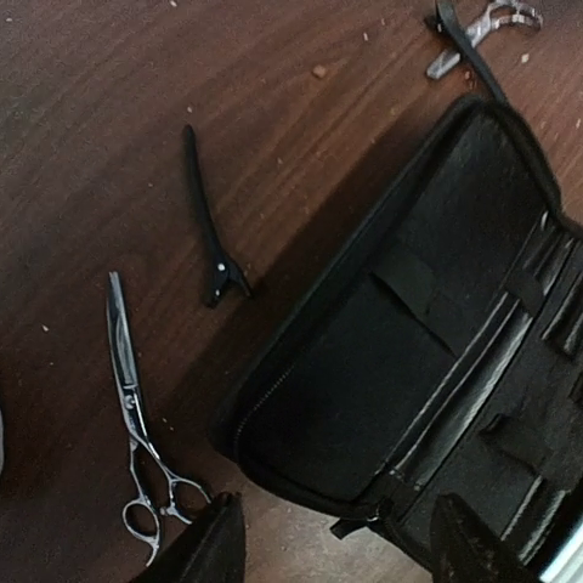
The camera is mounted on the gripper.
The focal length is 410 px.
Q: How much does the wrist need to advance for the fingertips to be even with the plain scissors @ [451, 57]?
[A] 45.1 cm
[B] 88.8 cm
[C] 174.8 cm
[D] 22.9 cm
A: D
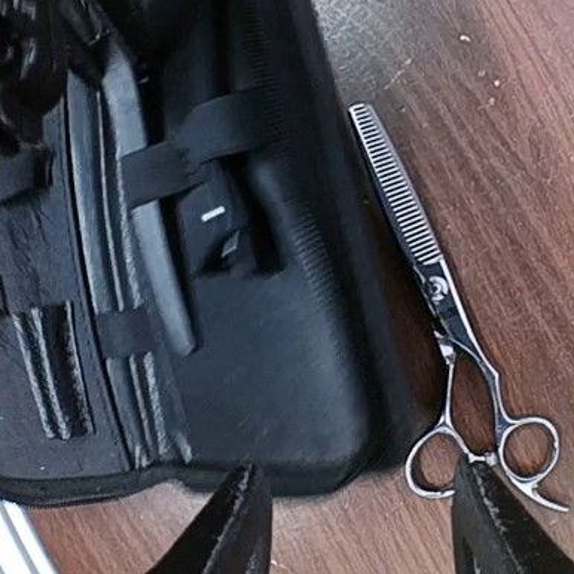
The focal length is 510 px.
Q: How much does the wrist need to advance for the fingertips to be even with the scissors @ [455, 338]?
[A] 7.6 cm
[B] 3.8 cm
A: A
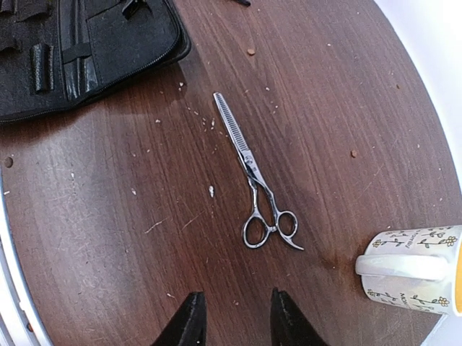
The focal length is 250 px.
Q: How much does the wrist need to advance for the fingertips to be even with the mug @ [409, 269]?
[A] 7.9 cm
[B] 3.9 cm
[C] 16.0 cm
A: B
